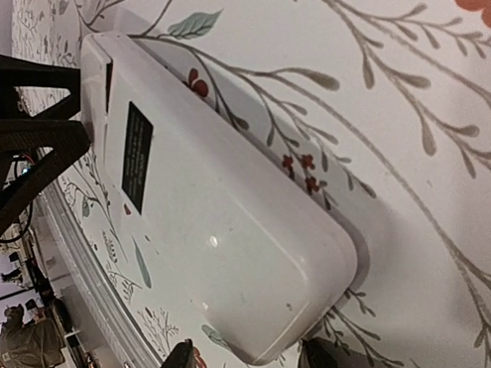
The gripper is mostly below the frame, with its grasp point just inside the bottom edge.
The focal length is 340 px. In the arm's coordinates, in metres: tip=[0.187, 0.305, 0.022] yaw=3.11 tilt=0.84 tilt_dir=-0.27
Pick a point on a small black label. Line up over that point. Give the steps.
Small black label: pixel (138, 126)
Spot straight below the gripper: (246, 356)
Gap right in the image ≈ -0.040 m
Gap up in the image ≈ 0.067 m
Image right, in the arm's axes = (cos(yaw), sin(yaw)) = (cos(3.11), sin(3.11)) = (-1.000, 0.032)
Image up, in the arm's axes = (-sin(yaw), cos(yaw)) = (-0.032, -1.000)
Move = gap right * image right + gap up * image up = -0.040 * (-1.000, 0.032) + 0.067 * (-0.032, -1.000) = (0.038, -0.068) m
Target = tip + move = (0.187, 0.305) + (0.038, -0.068) = (0.225, 0.237) m
Distance to move = sqrt(0.038^2 + (-0.068)^2) = 0.078 m
Already lined up (within 0.02 m)? 0.078 >= 0.02, so no
